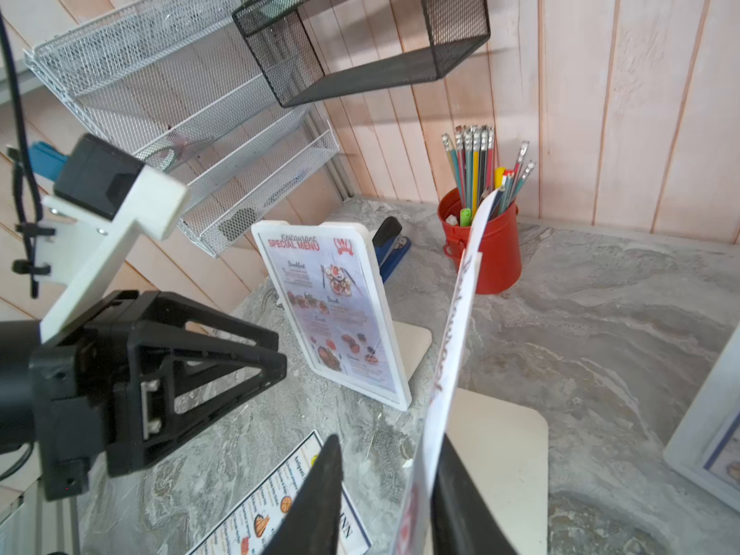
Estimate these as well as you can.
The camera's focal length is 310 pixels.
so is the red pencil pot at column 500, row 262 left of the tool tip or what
no

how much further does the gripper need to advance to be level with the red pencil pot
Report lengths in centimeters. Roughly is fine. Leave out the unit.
30

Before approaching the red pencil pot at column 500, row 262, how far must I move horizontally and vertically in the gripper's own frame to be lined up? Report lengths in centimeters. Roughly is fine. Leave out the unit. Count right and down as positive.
14, 8

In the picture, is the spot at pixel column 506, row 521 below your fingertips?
yes

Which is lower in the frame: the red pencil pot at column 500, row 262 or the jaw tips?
the jaw tips

